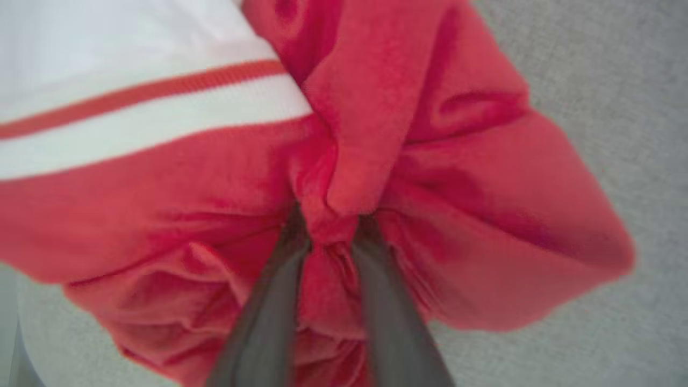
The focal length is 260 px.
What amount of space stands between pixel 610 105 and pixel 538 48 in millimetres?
33

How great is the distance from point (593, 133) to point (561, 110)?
0.014 m

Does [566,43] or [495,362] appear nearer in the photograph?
[566,43]

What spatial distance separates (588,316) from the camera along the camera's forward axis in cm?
10.1

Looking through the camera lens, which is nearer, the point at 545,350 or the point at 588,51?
the point at 588,51

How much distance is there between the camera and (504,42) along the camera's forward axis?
0.084 m

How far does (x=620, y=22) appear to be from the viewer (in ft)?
0.266

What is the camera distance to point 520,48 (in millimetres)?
84

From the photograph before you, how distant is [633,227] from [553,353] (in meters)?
0.060

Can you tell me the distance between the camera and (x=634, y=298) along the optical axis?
99 mm

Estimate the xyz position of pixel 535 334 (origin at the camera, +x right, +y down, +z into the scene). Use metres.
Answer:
(0.078, 0.061, 0.104)

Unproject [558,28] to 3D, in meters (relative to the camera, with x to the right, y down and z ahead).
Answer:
(0.070, -0.052, 0.082)

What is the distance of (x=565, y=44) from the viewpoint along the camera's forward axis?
8.3 cm

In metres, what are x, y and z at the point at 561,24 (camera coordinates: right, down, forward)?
(0.071, -0.053, 0.082)

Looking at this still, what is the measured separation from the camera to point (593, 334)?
10.3 cm

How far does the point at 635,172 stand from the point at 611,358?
0.269 feet

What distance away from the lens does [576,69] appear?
3.31 inches

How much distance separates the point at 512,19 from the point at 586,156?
0.176 feet

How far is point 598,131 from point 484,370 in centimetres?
10.4

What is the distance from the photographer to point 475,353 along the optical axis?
0.107m

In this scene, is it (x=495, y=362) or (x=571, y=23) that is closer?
(x=571, y=23)
